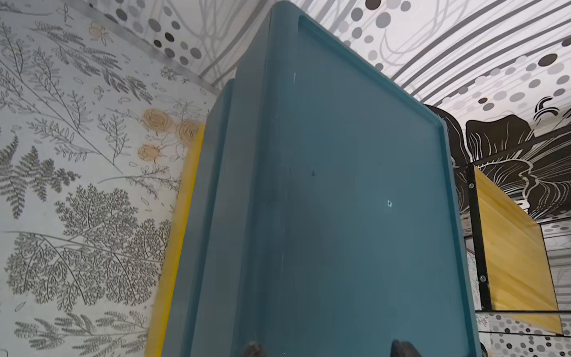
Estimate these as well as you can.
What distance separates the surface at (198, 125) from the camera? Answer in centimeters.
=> 36.6 centimeters
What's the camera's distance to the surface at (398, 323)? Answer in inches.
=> 5.8 inches
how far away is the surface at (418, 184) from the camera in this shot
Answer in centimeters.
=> 20.0 centimeters
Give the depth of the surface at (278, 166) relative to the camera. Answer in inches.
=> 5.3 inches
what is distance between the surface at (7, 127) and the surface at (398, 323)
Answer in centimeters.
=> 34.7 centimeters
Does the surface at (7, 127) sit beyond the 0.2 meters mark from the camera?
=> yes
